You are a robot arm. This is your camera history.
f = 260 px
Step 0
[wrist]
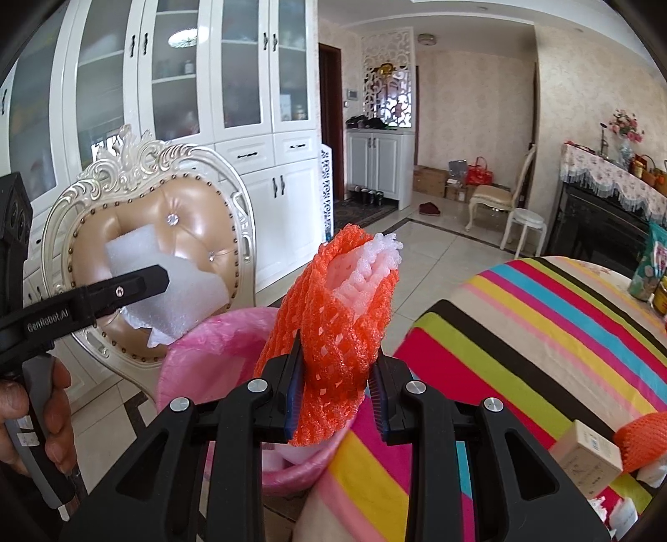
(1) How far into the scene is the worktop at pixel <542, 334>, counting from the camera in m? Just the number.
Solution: 0.324
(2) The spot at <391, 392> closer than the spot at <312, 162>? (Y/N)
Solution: Y
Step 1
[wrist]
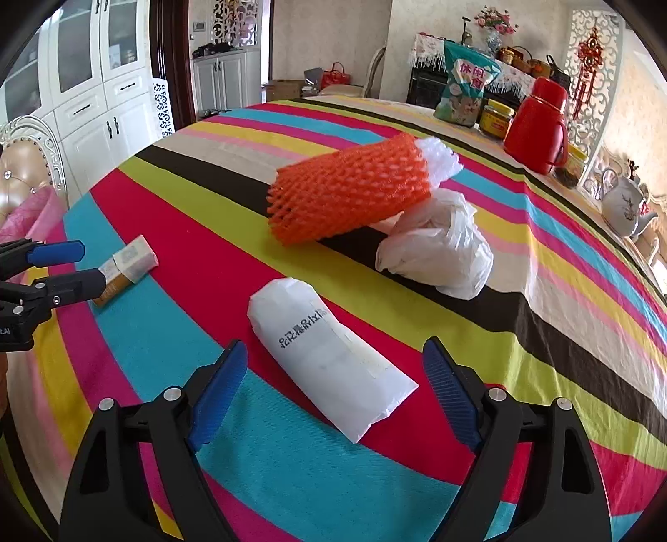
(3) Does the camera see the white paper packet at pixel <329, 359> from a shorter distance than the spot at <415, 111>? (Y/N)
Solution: Y
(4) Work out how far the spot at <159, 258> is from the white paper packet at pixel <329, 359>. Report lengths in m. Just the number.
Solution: 0.170
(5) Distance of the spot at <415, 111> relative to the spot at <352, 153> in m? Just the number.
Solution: 0.577
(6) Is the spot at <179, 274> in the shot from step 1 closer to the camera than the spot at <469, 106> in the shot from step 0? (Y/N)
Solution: Y
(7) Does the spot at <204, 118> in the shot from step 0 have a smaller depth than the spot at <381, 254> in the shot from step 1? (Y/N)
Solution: N
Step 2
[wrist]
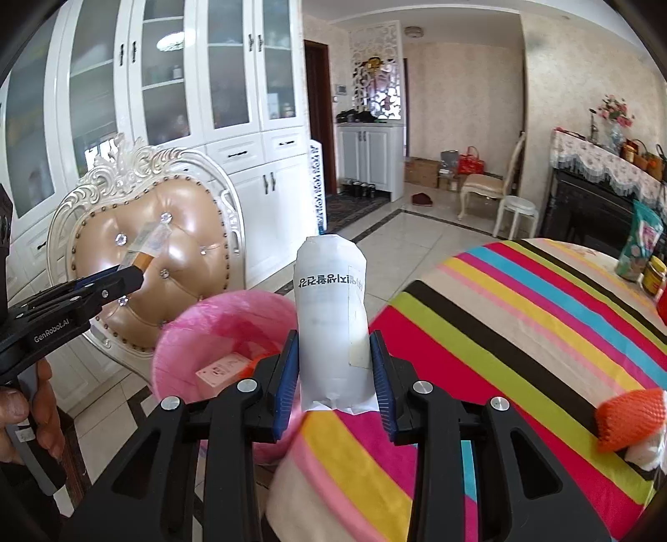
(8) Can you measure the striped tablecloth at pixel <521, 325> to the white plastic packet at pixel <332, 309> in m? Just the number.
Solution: 0.384
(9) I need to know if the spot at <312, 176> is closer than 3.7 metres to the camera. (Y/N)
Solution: Y
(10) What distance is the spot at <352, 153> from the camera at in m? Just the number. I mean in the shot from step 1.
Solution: 0.169
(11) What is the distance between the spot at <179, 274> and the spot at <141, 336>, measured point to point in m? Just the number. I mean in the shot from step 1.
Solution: 0.058
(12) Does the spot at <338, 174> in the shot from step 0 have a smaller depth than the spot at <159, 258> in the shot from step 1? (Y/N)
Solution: N
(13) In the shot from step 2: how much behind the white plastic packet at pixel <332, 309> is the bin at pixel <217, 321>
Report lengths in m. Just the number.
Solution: 0.257
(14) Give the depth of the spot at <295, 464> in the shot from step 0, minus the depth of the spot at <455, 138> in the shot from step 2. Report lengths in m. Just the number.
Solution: -2.913
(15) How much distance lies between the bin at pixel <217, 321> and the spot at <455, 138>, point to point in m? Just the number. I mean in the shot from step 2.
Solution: 4.078
